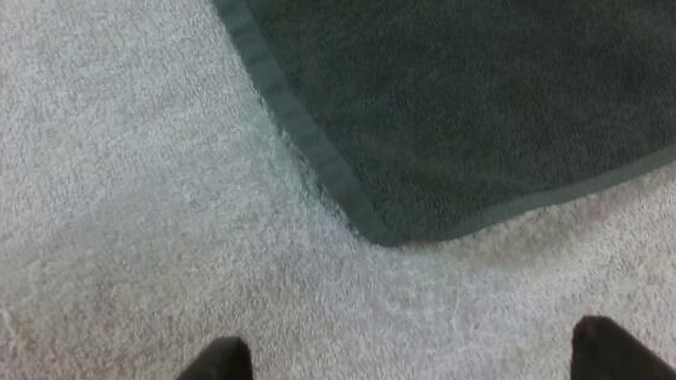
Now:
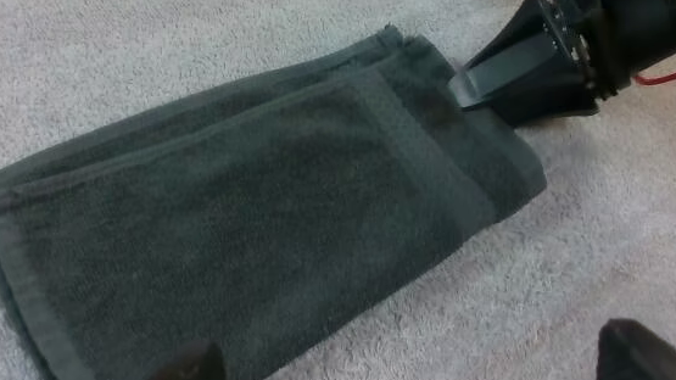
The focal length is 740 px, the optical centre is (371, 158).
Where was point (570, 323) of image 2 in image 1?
out of view
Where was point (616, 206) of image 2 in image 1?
out of view
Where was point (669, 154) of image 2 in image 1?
out of view
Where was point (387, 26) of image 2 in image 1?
out of view
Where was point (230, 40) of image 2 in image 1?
out of view
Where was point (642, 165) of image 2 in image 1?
out of view
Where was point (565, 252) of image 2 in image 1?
out of view
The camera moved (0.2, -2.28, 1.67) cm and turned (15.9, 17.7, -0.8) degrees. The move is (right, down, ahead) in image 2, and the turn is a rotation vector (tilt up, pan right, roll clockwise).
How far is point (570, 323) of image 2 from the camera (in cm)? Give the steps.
Same point in image 1: out of view, so can't triangulate
Estimated depth ≈ 40.4 cm
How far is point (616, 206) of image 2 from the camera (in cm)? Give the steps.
Same point in image 1: out of view, so can't triangulate
Estimated depth ≈ 45.9 cm
